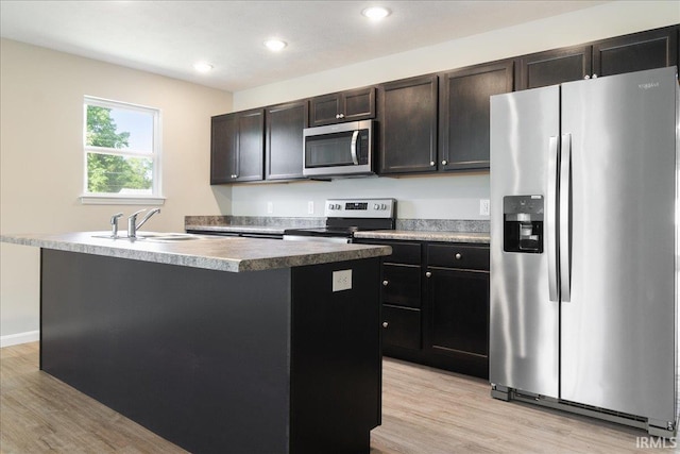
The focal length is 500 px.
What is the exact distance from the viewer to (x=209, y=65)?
14.9 ft

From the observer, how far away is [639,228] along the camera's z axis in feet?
7.64

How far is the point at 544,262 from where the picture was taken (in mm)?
2598

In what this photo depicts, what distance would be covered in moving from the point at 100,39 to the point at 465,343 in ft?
11.7

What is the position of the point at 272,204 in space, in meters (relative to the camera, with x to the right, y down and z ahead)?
(-0.72, -0.24, 5.28)

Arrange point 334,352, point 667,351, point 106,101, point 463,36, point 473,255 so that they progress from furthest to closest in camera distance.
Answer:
1. point 106,101
2. point 463,36
3. point 473,255
4. point 667,351
5. point 334,352

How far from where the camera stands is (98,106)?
4.57 metres

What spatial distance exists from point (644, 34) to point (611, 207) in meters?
1.10

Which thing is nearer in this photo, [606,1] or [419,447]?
[419,447]

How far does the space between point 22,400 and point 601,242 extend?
318 centimetres

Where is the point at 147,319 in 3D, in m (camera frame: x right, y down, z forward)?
(-0.92, 0.44, 2.37)

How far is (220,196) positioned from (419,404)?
3.61m

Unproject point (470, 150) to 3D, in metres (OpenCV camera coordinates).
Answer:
(0.90, -0.53, 3.43)

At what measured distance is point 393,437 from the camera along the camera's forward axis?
91.5 inches

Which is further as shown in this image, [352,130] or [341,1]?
[352,130]

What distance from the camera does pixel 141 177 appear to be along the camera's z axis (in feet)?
16.1

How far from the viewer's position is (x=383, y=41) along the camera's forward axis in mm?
3920

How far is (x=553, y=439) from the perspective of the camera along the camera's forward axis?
2309 mm

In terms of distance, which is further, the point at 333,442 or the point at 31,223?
the point at 31,223

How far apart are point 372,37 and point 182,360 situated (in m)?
2.79

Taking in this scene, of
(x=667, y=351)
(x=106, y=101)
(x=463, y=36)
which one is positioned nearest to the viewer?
(x=667, y=351)

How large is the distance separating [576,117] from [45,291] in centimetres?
337

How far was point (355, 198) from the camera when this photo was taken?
450 centimetres
